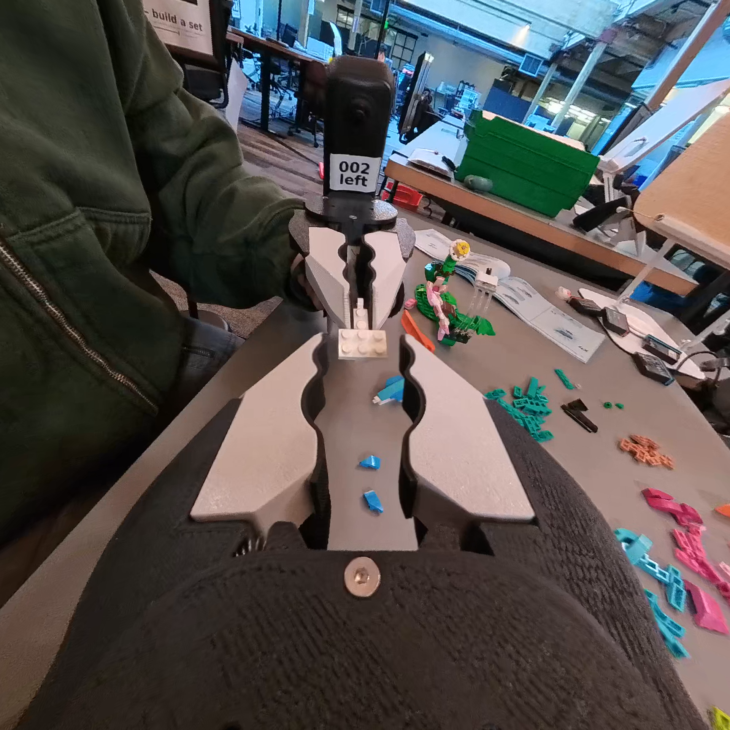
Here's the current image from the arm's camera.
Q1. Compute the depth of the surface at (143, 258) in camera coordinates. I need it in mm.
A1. 402

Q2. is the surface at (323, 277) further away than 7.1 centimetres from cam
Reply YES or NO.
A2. YES

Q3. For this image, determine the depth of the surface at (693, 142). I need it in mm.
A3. 516

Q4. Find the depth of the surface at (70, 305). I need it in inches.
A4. 8.0

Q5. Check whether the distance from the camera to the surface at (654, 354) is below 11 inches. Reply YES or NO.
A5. NO

